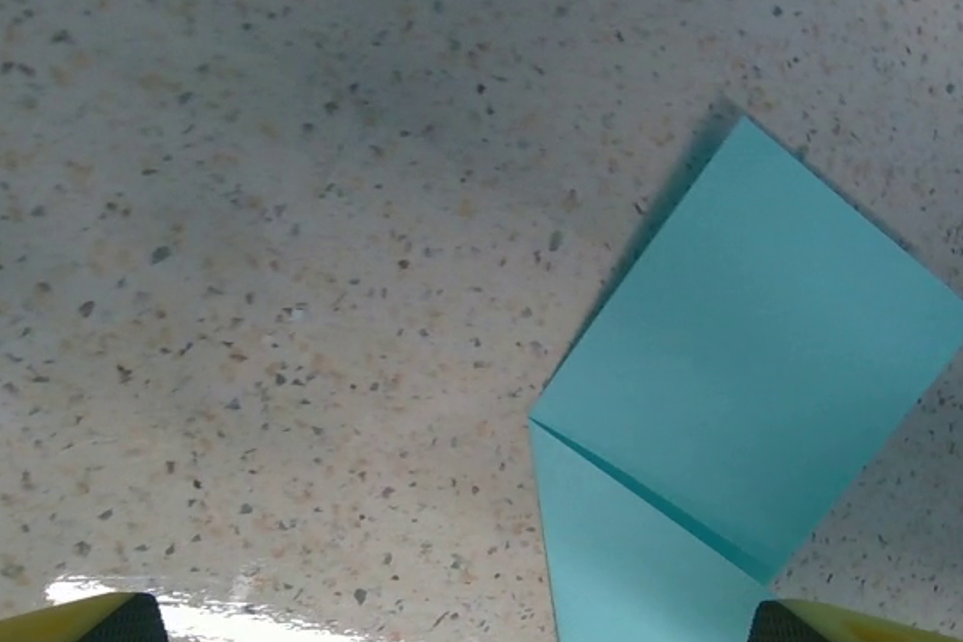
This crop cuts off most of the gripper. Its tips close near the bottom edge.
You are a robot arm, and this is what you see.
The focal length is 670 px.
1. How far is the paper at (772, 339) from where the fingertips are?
I estimate 15.7 cm.
